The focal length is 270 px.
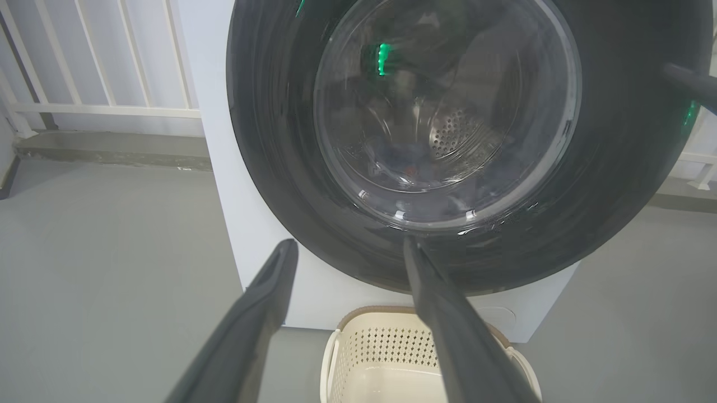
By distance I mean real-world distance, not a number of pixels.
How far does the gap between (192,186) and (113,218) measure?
0.246 m

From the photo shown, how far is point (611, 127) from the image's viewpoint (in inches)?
12.13

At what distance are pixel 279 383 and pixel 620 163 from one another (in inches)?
24.60

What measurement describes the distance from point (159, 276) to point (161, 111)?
0.660m

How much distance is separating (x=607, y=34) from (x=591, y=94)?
0.212 feet

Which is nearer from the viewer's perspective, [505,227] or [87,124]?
[505,227]

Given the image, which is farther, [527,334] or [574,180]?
[527,334]

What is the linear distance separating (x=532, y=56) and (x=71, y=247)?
41.28 inches

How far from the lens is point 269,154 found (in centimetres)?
34.9

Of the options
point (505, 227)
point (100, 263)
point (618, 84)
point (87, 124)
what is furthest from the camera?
point (87, 124)

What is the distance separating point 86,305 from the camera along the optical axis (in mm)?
551

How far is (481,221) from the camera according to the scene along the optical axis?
1.395ft

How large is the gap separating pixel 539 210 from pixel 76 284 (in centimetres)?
93.4

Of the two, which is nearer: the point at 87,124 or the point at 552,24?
the point at 552,24

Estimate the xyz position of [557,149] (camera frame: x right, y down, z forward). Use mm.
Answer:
(270, -89, 358)

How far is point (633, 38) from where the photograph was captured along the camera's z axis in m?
0.257

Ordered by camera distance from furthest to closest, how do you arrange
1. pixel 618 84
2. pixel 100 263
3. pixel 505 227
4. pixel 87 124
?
pixel 87 124 → pixel 100 263 → pixel 505 227 → pixel 618 84

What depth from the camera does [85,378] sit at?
44.0 cm

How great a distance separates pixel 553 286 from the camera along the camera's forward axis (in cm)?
45.5

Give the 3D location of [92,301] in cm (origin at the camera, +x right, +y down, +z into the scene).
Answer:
(-57.3, 18.8, 56.1)

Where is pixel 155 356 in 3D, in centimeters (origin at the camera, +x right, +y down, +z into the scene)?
(-38.0, 26.7, 49.6)

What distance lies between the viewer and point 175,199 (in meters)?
0.880

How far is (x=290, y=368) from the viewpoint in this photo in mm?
512
